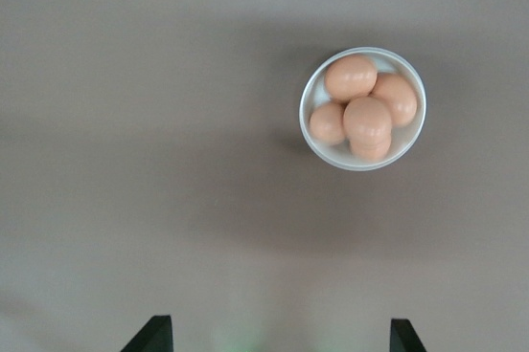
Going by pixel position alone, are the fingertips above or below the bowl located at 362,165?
below
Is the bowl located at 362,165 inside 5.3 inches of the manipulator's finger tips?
no
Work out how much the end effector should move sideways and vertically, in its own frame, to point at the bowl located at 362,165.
right: 2.7 inches / up: 2.4 inches
